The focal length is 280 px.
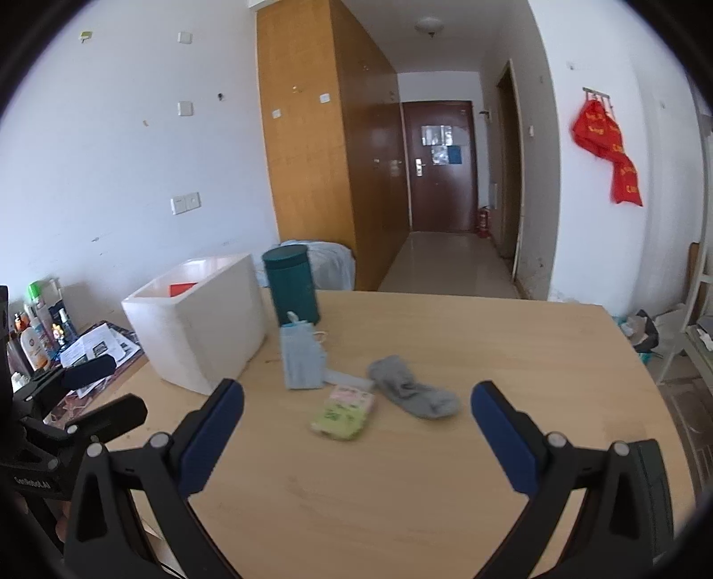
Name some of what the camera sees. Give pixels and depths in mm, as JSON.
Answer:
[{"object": "white foam box", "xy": [200, 319], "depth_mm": 313}, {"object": "teal cylindrical canister", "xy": [292, 282], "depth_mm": 455}]

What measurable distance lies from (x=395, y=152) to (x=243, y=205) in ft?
6.900

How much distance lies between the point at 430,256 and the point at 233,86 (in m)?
2.555

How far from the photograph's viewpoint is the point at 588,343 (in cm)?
34.8

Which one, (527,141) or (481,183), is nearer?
(527,141)

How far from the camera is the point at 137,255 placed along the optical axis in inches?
34.76

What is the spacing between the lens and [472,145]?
3099mm

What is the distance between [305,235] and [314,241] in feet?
0.271

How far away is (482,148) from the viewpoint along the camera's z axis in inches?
120.66

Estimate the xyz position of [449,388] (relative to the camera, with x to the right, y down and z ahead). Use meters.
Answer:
(0.121, 0.111, 0.330)

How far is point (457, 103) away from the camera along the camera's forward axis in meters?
2.858

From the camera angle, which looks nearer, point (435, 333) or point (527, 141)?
point (435, 333)

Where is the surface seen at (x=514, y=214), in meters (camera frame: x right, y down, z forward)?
(1.643, -0.932, 2.411)

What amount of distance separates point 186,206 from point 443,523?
57.91 inches

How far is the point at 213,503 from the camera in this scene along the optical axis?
0.660 feet

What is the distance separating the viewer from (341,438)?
277 millimetres

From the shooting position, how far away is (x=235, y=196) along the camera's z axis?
141.9 centimetres

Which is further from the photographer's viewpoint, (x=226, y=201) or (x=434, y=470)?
(x=226, y=201)
